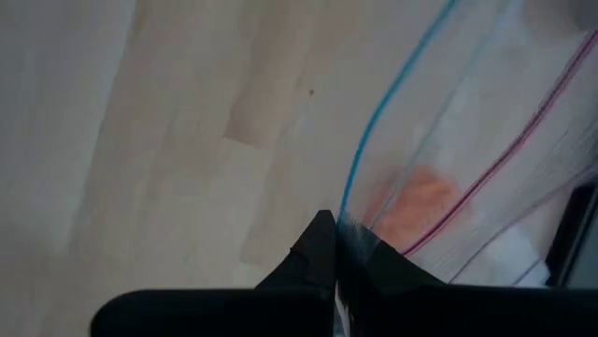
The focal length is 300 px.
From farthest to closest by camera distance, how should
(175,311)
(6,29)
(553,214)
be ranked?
(553,214) > (6,29) > (175,311)

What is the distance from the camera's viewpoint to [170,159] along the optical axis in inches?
9.35

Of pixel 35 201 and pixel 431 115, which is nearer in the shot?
pixel 35 201

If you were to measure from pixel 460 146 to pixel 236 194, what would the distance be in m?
0.221

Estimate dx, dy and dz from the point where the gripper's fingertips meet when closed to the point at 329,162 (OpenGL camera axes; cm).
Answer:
(1.4, 2.5, -16.0)

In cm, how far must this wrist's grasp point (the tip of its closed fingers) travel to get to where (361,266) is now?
4.3

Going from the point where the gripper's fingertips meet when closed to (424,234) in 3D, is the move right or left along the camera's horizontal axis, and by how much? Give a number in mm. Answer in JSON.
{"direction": "right", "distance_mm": 100}

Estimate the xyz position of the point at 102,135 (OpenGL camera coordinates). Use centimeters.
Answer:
(-14.8, 2.6, -22.4)

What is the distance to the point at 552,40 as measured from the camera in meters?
0.309

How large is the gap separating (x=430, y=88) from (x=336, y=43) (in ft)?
0.326

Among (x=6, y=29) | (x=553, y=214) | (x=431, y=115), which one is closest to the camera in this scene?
(x=6, y=29)

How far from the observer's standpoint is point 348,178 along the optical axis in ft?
0.905

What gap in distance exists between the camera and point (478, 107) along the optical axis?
0.299m

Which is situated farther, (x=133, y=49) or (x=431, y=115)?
(x=431, y=115)

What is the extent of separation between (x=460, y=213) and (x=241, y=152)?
21.9cm

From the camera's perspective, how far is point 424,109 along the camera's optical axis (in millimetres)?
285

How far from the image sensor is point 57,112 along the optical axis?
21.5 centimetres

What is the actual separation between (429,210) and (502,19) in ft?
0.660

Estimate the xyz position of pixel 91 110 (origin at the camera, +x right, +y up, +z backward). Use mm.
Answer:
(-154, 43, -220)

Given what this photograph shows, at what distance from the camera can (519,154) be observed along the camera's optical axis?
0.320 metres

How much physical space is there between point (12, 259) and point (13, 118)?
103 millimetres

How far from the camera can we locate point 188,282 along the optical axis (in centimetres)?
25.4

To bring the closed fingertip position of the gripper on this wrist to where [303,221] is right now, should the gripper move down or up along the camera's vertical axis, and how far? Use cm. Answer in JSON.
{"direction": "down", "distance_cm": 2.7}

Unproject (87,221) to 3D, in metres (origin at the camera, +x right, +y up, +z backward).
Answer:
(-0.163, -0.039, -0.229)

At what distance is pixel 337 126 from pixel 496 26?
7.42 inches

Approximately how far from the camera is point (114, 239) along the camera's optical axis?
235mm

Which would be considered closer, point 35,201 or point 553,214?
point 35,201
